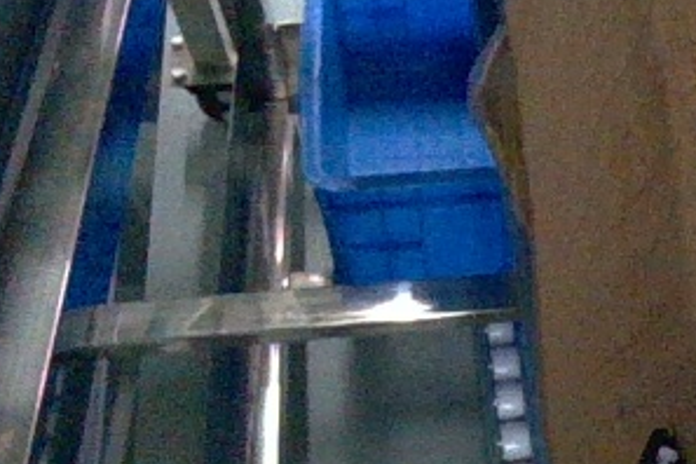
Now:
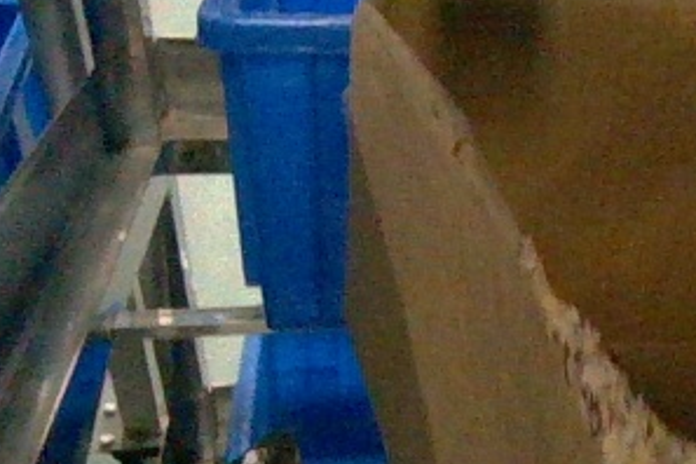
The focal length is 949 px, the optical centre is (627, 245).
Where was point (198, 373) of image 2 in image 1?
[260, 9]
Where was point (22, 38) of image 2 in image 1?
out of view
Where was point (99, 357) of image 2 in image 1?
[151, 10]
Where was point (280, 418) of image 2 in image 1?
[349, 59]
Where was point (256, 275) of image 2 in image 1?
out of view
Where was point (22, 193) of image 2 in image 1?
out of view
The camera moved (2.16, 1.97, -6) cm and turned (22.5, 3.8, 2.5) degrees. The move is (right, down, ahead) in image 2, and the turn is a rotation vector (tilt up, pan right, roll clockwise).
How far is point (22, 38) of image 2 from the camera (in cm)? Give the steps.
Same point in image 1: out of view, so can't triangulate
Depth by eye ≈ 79.3 cm
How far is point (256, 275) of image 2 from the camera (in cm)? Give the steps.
Same point in image 1: out of view, so can't triangulate
Depth by eye ≈ 52.1 cm
